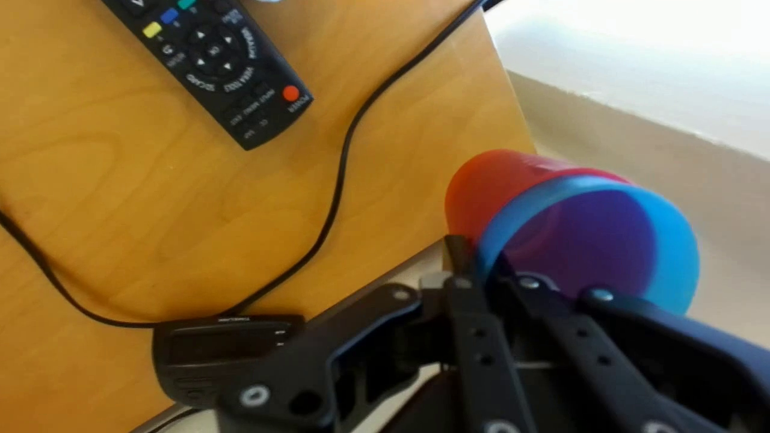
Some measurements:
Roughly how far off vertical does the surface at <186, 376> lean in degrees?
88 deg
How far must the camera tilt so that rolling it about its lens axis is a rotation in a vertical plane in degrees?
59 deg
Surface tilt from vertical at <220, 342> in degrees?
32 deg
